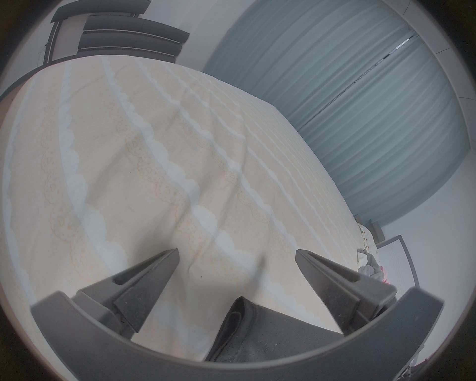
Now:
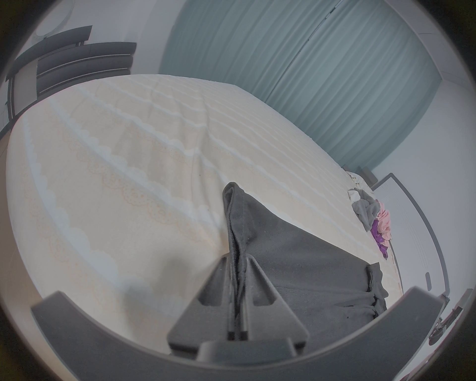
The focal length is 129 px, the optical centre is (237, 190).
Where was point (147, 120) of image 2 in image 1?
[162, 139]
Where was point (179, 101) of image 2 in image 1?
[215, 115]
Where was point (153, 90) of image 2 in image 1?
[188, 90]
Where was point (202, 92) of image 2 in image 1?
[243, 108]
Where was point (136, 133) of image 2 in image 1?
[136, 164]
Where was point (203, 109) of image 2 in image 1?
[241, 133]
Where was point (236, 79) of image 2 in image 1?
[276, 100]
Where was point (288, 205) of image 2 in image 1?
[306, 294]
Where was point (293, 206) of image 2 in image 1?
[311, 294]
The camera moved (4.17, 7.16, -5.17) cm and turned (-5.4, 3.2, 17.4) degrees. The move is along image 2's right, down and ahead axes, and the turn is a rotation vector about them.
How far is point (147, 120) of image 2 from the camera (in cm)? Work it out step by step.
In image 1: (162, 139)
Lens distortion: too large to triangulate
Depth ≈ 15.8 cm
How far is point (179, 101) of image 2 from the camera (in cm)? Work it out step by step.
In image 1: (215, 115)
Lens distortion: too large to triangulate
Depth ≈ 24.8 cm
